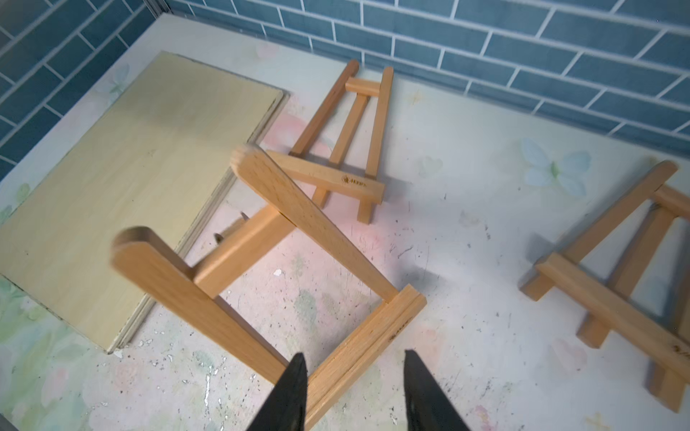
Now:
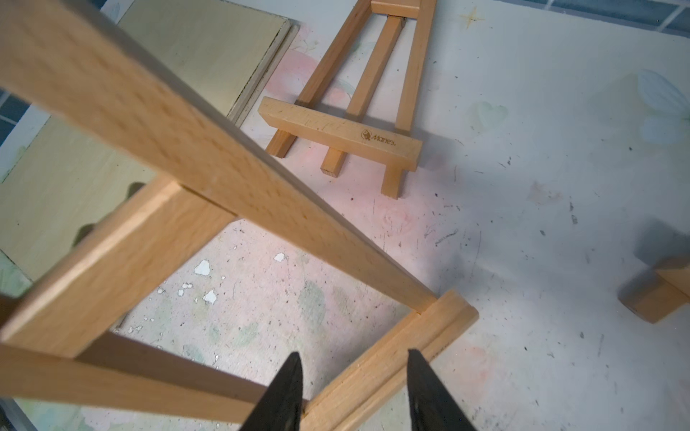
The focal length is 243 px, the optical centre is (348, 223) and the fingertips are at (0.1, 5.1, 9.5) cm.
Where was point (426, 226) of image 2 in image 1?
[390, 244]
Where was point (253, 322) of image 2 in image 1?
[256, 326]
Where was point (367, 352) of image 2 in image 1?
[351, 334]
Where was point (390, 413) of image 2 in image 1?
[370, 386]
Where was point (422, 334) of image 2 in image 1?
[390, 316]
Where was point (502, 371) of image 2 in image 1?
[447, 345]
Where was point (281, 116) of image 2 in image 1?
[280, 164]
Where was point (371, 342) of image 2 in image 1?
[353, 329]
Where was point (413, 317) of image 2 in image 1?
[383, 306]
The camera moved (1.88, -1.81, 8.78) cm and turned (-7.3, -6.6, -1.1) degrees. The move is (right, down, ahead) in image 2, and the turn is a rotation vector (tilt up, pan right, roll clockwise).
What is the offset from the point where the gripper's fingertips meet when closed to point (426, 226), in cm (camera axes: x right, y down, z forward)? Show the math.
Match in image 1: (390, 244)
Lens distortion: small, but non-square pixels can throw off triangulation
Depth by eye ≈ 26.7 cm
Right of the camera = (x − centre x) × depth ÷ focal length = (426 − 348) × 26.7 ÷ 243 = 8.6 cm
Down from the camera = (y − centre y) × depth ÷ focal length = (226 − 223) × 26.7 ÷ 243 = 0.3 cm
Offset = (right, down, depth) − fingertips = (8.6, 0.3, 26.7) − (0.1, 5.1, 9.5) = (8.5, -4.8, 17.2) cm
Would closing now pinch that exact spot? no
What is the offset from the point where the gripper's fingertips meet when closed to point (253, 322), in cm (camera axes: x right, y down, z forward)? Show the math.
Match in image 1: (256, 326)
Lens distortion: small
With the camera's turn undone = (256, 326) rotated by (7.3, 6.6, 1.1) degrees = (288, 287)
Disparity in x = 288 − 253 = 35 px
Pixels from centre = 288 − 348 = -60 px
Depth = (focal length × move right − pixels from centre × move ahead) ÷ disparity = (243 × 1.88 − (-60) × 8.78) ÷ 35 = (456.84 − (-526.8)) ÷ 35 = 983.64 ÷ 35 = 28.1 cm
Right of the camera ≈ -11.0 cm
Down from the camera ≈ 10.7 cm
Offset = (right, down, depth) − fingertips = (-11.0, 10.7, 28.1) − (0.1, 5.1, 9.5) = (-11.1, 5.6, 18.6) cm
Would closing now pinch that exact spot? no
